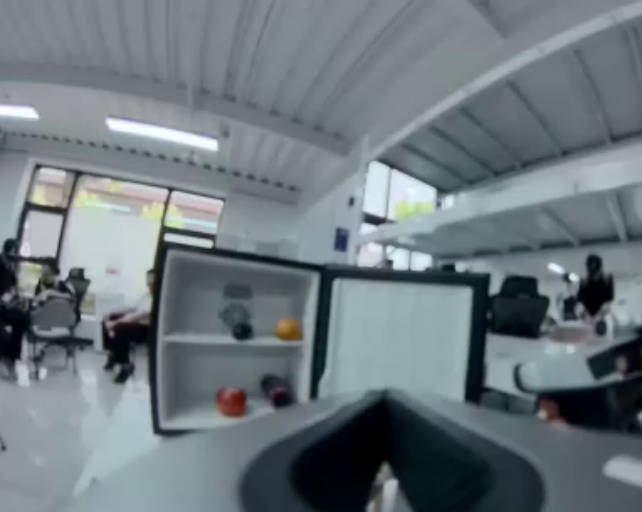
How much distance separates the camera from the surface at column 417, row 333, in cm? Approximately 53.0 cm
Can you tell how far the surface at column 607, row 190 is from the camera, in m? Approximately 0.286 m
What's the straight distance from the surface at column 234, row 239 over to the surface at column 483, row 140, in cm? Approximately 363.8 cm
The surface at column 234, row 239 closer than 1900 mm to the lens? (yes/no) No
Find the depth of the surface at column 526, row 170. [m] Approximately 0.918 m
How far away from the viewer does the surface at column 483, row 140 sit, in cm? Approximately 86.9 cm
